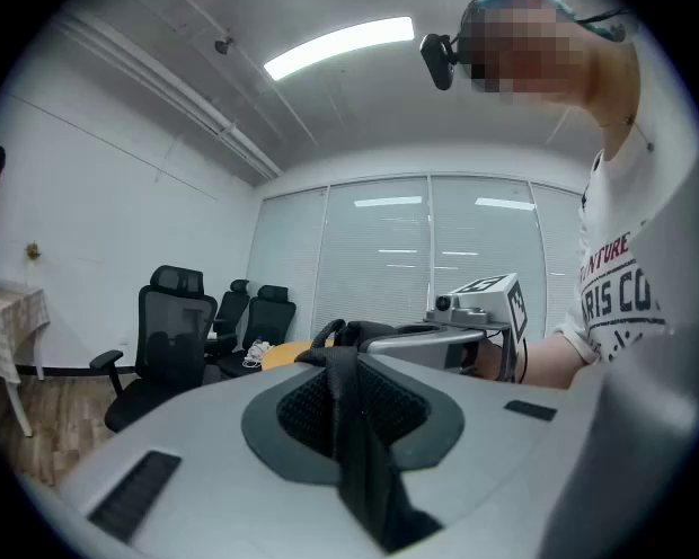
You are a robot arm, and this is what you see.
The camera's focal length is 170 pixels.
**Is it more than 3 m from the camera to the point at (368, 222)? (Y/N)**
N

